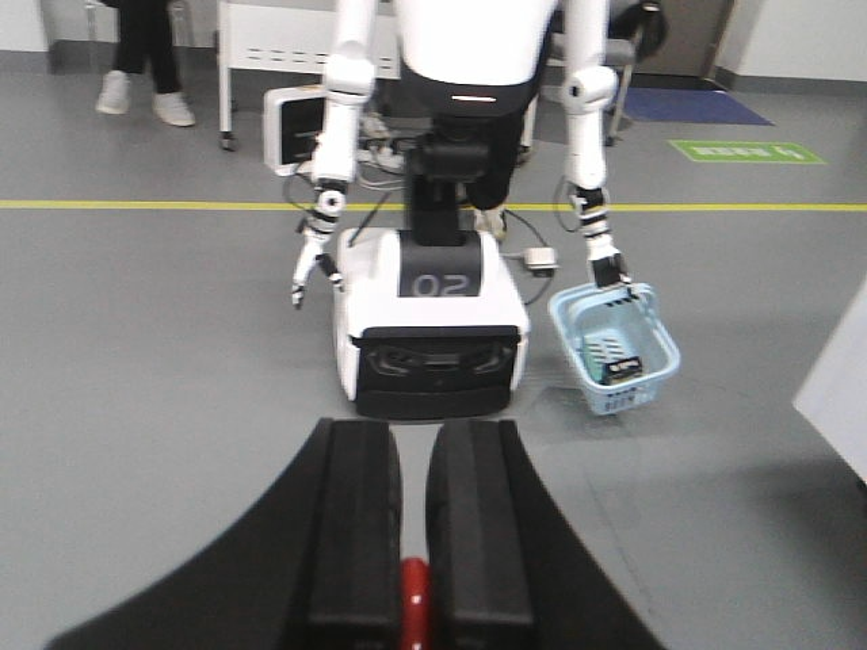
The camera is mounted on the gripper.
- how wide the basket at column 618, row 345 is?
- 8.9 in
